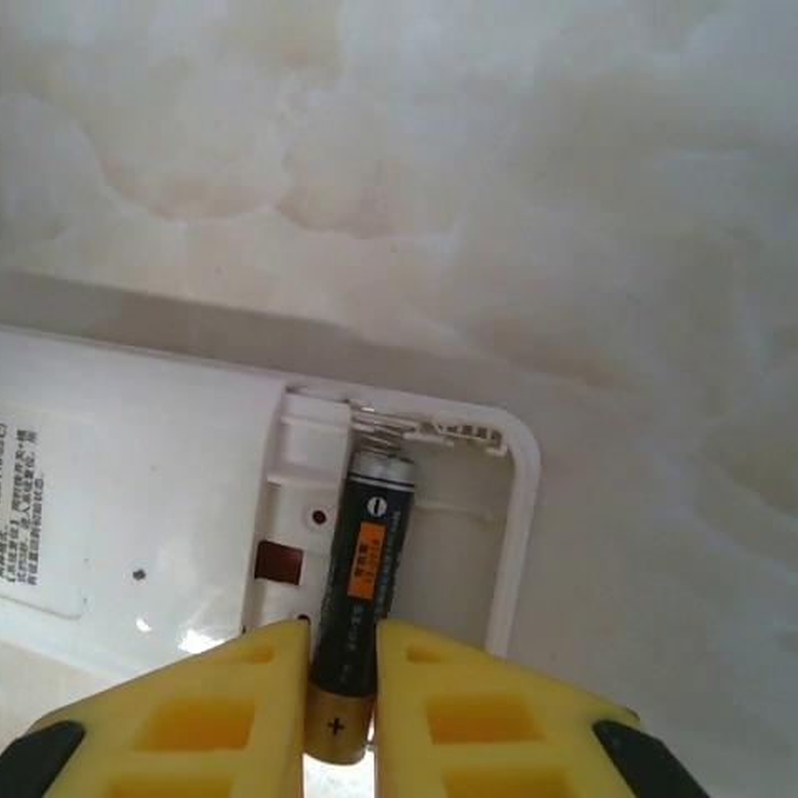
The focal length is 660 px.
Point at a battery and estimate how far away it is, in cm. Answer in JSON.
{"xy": [379, 477], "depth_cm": 9.0}
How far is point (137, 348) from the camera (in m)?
0.12
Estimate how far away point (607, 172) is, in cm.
9.2
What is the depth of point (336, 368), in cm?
10.5
